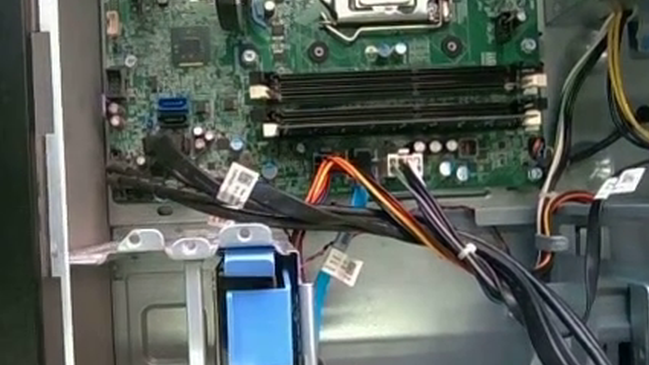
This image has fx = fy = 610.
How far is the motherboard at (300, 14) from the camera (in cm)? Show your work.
True size ≈ 24.3 cm
Edges: (104, 14), (536, 14)
Size in pixels = 536 − 104 = 432 px
Depth = focal length × true size / size in pixels = 610 × 24.3 / 432 = 34.3 cm
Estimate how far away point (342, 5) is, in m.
0.335
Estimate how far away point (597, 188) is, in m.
0.344
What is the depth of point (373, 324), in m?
0.356
